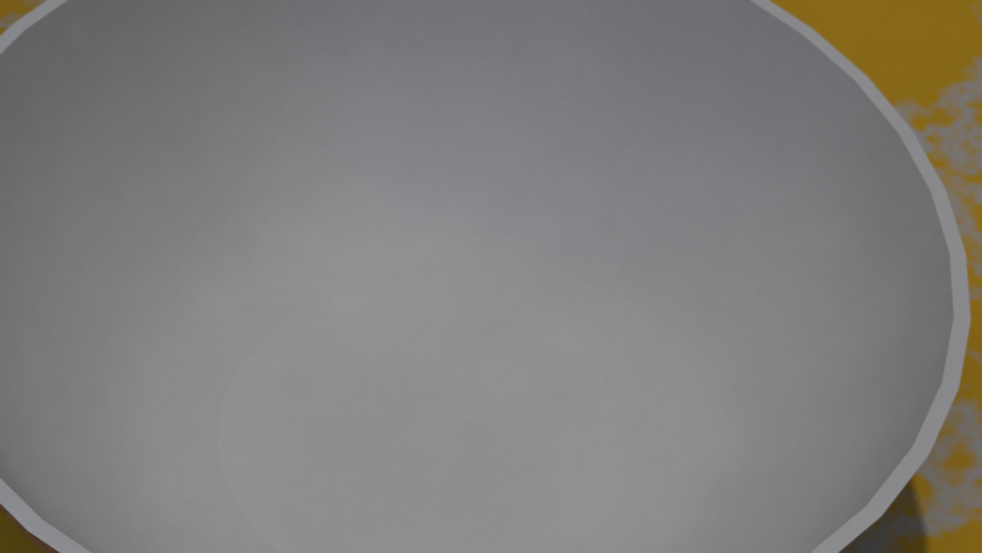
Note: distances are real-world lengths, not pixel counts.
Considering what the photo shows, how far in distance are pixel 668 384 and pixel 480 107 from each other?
0.074m

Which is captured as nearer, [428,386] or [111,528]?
[111,528]

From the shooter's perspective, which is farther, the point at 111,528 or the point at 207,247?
the point at 207,247

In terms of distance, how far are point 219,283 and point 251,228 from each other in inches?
0.57

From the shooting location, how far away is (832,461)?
16.16 inches

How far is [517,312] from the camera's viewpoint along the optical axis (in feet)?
1.544

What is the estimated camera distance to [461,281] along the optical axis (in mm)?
475

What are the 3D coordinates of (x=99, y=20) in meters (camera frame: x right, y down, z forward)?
(-0.078, -0.051, 0.447)

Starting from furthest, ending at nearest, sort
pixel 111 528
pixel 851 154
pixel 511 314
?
pixel 511 314, pixel 851 154, pixel 111 528

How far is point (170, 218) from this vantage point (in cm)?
46.1

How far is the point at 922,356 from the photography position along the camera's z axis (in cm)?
40.3

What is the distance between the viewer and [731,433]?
439 mm

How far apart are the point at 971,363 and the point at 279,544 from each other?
0.507 feet

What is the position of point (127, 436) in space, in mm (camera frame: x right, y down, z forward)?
(-70, 31, 431)

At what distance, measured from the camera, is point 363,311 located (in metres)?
0.468

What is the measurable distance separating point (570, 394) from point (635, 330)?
21 mm

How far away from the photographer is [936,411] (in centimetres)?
38.0

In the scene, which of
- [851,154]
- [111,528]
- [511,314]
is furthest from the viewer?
[511,314]

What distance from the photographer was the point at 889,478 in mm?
369

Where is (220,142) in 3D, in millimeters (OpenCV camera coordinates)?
(-57, -28, 469)

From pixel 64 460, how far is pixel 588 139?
0.135 metres

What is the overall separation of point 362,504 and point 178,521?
0.035 m

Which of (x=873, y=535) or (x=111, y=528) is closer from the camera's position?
(x=111, y=528)
